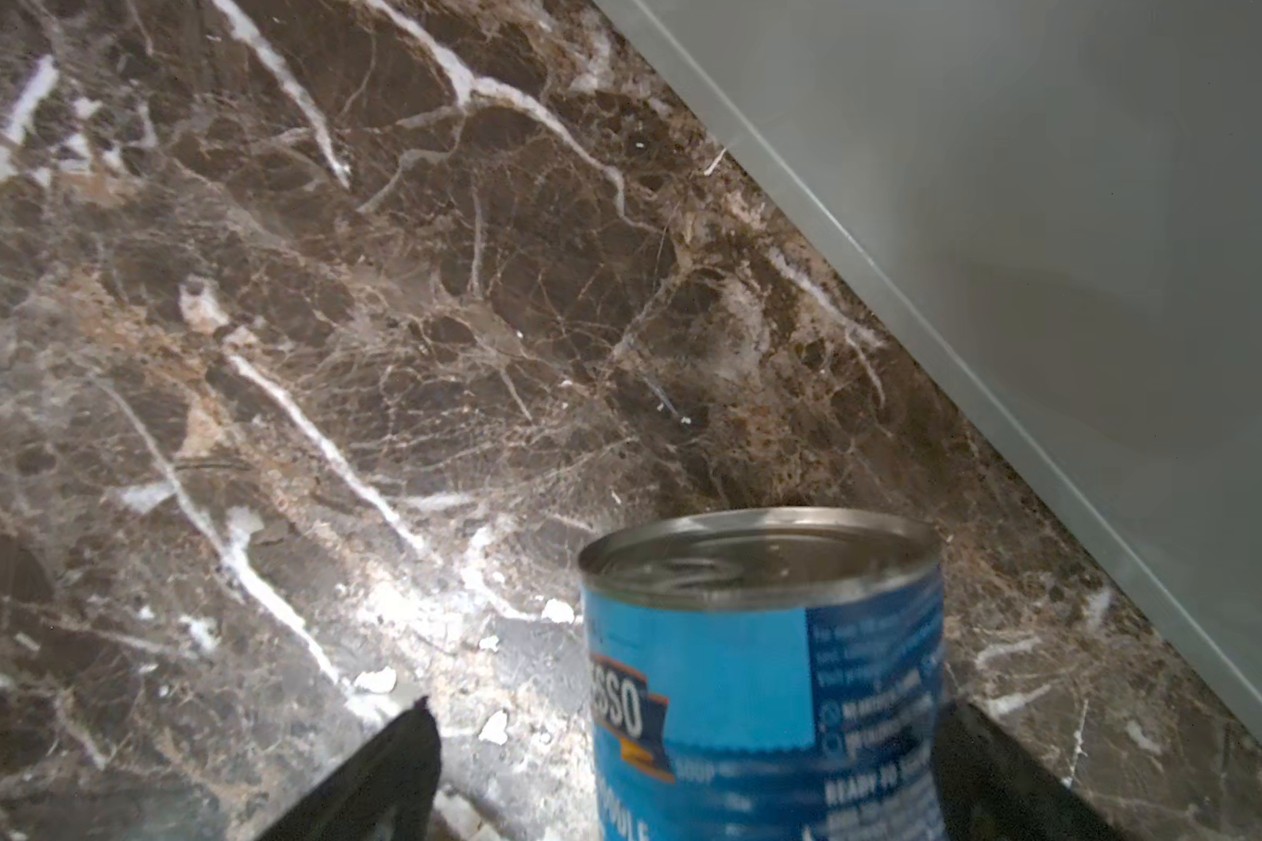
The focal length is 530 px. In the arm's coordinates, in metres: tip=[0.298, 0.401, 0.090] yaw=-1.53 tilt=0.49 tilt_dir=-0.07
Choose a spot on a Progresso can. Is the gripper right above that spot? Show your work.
Progresso can: at (766, 622)
Spot straight below the gripper: (683, 730)
Gap right in the picture ≈ 0.015 m
Gap up in the picture ≈ 0.018 m
Picture right, in the arm's axes = (cos(yaw), sin(yaw)) = (cos(-1.53), sin(-1.53)) = (0.041, -0.999)
Picture up, in the arm's axes = (-sin(yaw), cos(yaw)) = (0.999, 0.041)
Move = gap right * picture right + gap up * picture up = 0.015 * (0.041, -0.999) + 0.018 * (0.999, 0.041) = (0.019, -0.014) m
Goal = tip + move = (0.298, 0.401) + (0.019, -0.014) = (0.317, 0.387) m
Length of the move = sqrt(0.019^2 + (-0.014)^2) = 0.024 m
Lined up (within 0.02 m)? 0.024 >= 0.02, so no
